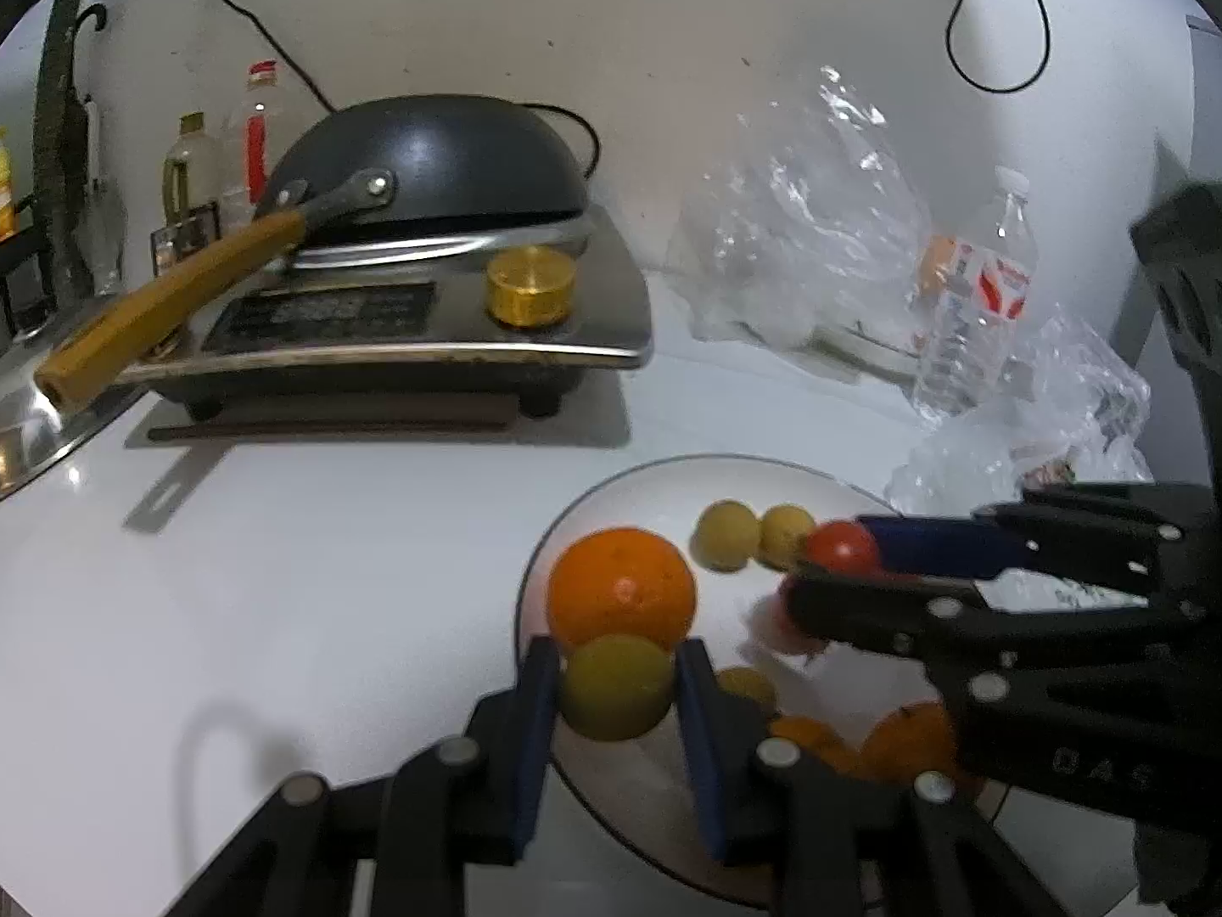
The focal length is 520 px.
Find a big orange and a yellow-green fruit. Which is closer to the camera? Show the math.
Big orange: pixel (621, 587), depth: about 13.9 cm
Yellow-green fruit: pixel (617, 688), depth: about 10.4 cm
Depths: 10.4 < 13.9
Closer: yellow-green fruit
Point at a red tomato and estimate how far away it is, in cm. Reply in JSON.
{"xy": [844, 548], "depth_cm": 13.8}
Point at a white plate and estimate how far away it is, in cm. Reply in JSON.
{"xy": [617, 503], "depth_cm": 19.2}
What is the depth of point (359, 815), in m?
0.065
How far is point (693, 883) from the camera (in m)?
0.092
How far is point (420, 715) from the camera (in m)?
0.148
